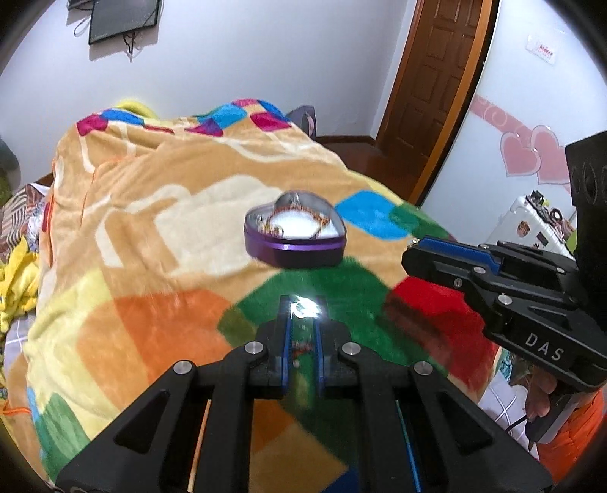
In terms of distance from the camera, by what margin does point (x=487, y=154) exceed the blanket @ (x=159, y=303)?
24.2 in
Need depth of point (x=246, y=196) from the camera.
11.8 in
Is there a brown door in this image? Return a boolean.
true
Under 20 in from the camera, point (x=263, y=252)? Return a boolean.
true
